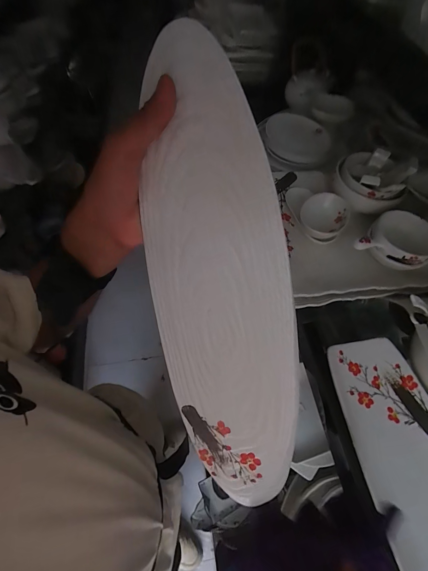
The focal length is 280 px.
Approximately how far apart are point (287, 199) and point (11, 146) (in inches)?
45.87

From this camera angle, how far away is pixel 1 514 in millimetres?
169

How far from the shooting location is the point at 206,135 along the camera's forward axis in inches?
7.54

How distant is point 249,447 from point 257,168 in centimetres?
25.6

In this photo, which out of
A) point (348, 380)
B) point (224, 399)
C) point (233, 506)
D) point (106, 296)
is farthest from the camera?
point (106, 296)

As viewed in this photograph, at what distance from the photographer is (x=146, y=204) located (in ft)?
0.76

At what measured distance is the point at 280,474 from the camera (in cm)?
28.0

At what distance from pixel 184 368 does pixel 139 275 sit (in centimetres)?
116.9

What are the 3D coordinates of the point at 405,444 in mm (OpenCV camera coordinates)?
(285, 237, 416)

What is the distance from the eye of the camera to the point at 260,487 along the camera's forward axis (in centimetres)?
29.4

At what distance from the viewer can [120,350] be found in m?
1.49

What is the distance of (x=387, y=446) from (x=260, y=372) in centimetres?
31.9

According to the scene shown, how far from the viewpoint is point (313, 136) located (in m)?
0.74

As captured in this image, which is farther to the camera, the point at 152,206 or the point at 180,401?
the point at 180,401

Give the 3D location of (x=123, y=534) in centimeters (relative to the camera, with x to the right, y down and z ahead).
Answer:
(-8.5, 23.5, 26.4)

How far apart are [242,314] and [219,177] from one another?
0.11 m

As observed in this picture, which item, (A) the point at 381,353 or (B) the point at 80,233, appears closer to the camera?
(B) the point at 80,233

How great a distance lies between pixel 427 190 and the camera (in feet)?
1.77

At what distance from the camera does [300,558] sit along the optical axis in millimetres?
274

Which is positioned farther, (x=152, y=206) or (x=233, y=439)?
(x=233, y=439)

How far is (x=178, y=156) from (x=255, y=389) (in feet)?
0.68

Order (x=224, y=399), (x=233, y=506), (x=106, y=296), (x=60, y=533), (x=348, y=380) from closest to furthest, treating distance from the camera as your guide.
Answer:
(x=60, y=533)
(x=224, y=399)
(x=348, y=380)
(x=233, y=506)
(x=106, y=296)

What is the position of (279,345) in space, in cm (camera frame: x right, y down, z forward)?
(5.4, 5.0, 23.1)
